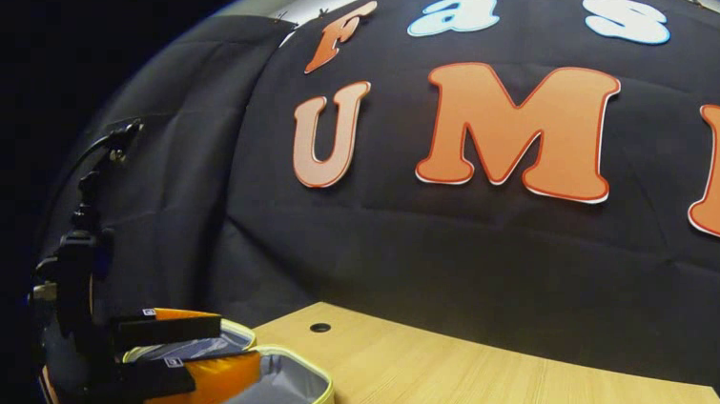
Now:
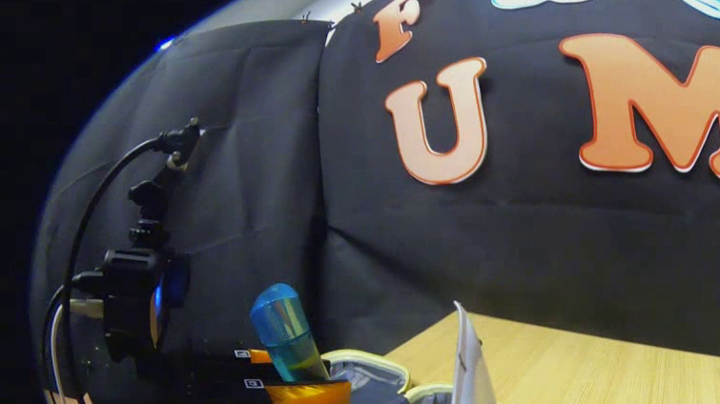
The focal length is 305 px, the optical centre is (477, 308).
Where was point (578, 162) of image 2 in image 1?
[414, 175]
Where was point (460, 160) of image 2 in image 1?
[331, 168]
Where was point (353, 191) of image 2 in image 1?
[252, 186]
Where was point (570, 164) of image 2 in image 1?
[410, 176]
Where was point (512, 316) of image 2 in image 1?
[357, 307]
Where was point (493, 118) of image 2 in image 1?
[364, 134]
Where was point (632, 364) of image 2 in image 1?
[449, 352]
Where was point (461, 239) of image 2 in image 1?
[322, 236]
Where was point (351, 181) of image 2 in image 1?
[253, 177]
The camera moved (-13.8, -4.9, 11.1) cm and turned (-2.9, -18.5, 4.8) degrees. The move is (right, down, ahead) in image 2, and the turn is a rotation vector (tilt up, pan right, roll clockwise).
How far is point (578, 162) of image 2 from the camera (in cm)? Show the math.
In image 1: (414, 175)
Lens distortion: too large to triangulate
Estimated depth ≈ 43.4 cm
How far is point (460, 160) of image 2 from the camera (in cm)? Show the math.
In image 1: (331, 168)
Lens distortion: too large to triangulate
Estimated depth ≈ 53.9 cm
